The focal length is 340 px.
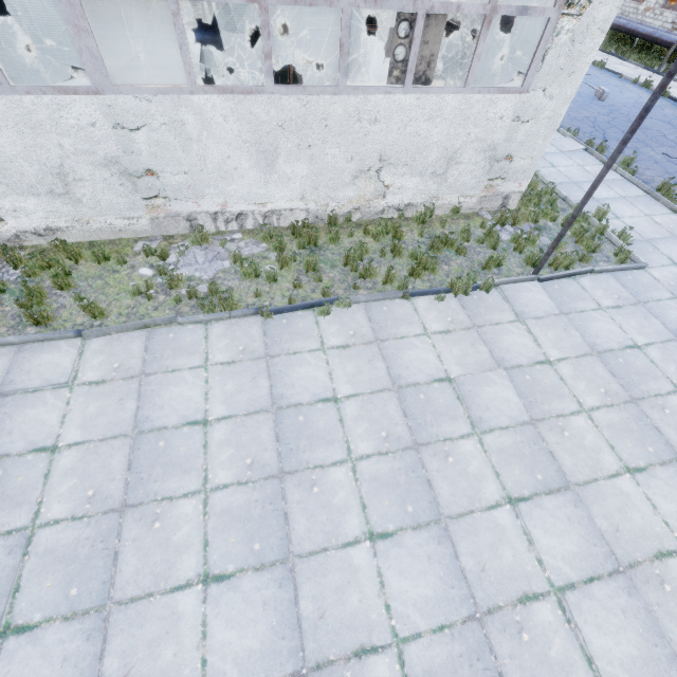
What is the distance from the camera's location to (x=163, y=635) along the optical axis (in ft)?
11.8

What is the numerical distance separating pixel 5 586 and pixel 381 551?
423 centimetres

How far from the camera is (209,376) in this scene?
552 cm

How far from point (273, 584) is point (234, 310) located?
14.0 ft

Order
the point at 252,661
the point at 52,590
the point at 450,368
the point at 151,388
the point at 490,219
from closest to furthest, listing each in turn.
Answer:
1. the point at 252,661
2. the point at 52,590
3. the point at 151,388
4. the point at 450,368
5. the point at 490,219

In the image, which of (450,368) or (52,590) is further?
(450,368)

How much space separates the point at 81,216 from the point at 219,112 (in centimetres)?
362

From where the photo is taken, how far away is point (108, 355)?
5.66 m

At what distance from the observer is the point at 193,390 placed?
5367mm

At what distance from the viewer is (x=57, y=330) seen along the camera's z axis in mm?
5914

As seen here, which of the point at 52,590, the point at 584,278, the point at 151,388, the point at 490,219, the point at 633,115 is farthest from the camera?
the point at 633,115

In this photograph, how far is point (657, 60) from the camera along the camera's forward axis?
2019 centimetres

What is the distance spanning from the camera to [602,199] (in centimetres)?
1008

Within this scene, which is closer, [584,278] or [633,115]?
[584,278]

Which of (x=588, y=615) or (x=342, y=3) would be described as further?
(x=342, y=3)

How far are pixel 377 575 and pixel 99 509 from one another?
11.6 feet

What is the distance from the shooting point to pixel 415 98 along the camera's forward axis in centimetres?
668

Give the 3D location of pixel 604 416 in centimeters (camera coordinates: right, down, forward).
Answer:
(437, 128, 556)

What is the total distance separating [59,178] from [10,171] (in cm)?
74

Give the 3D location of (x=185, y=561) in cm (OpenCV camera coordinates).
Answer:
(-181, 263, 400)

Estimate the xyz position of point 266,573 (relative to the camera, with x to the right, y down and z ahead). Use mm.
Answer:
(-851, 2765, 3977)

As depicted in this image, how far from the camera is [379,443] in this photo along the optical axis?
5.03 m

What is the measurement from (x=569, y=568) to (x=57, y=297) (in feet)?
30.1
